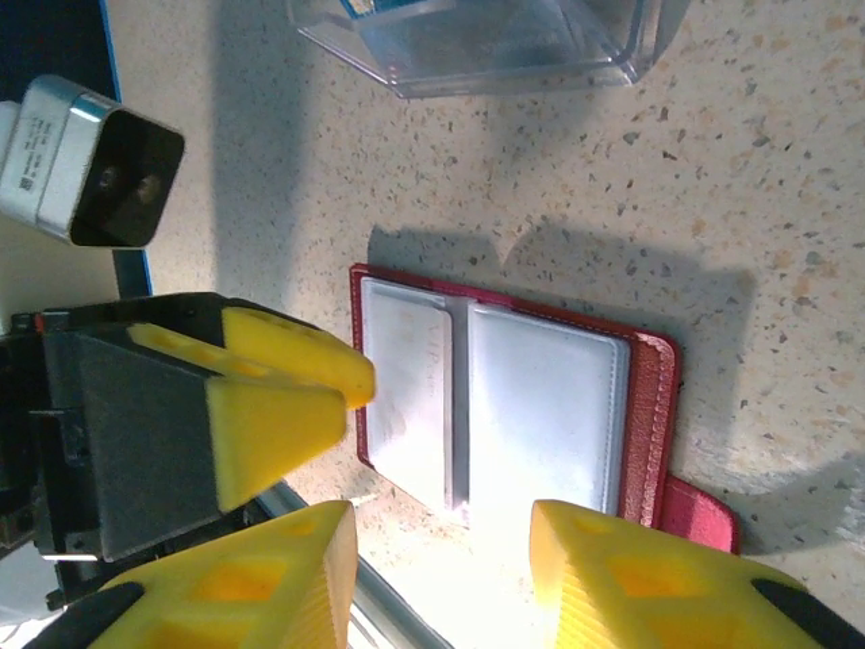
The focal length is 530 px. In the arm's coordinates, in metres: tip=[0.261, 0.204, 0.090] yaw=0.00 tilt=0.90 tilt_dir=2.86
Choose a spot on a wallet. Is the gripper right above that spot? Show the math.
Wallet: pixel (511, 399)
Spot straight below the gripper: (660, 415)
Error right in the picture ≈ -0.050 m
Error up in the picture ≈ -0.009 m (measured parallel to the ground, though from here the point appears above the landing spot)
Picture right, in the arm's axes = (cos(yaw), sin(yaw)) = (cos(0.00), sin(0.00)) = (1.000, 0.000)
Picture up, in the arm's axes = (-sin(yaw), cos(yaw)) = (0.000, 1.000)
Move = error right × picture right + error up × picture up = -0.050 × (1.000, 0.000) + (-0.009) × (0.000, 1.000) = (-0.050, -0.009) m
Target = tip + move = (0.261, 0.204) + (-0.050, -0.009) = (0.211, 0.195) m
Length of the move = √((-0.050)² + (-0.009)²) = 0.051 m
Lined up (within 0.02 m)? 0.051 ≥ 0.02, so no
